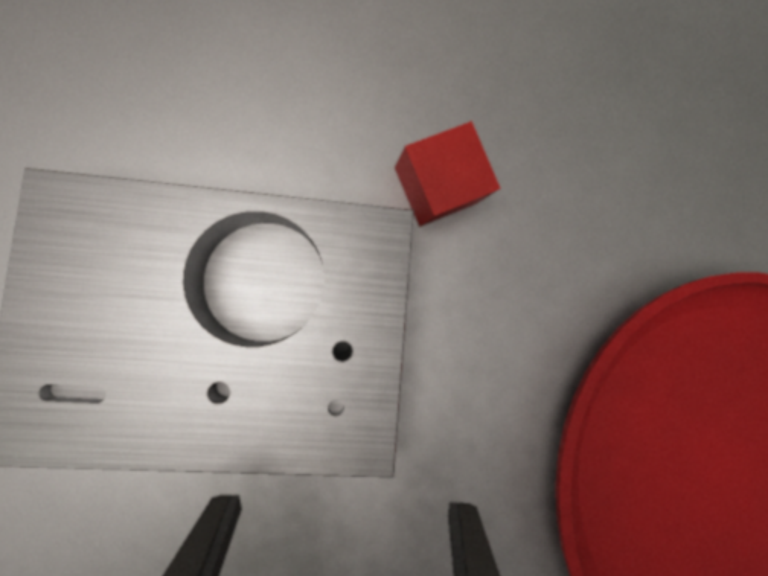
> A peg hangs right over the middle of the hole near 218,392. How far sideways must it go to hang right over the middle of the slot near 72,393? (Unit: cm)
3.6
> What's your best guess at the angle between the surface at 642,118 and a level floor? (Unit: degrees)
0
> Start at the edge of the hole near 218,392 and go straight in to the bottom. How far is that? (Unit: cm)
1.1
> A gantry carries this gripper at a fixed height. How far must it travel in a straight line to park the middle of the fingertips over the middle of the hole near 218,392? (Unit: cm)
4.0
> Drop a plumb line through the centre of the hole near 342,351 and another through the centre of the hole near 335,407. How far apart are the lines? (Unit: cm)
1.6
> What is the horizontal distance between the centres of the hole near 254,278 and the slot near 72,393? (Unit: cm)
5.4
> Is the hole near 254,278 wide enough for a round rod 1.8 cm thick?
yes
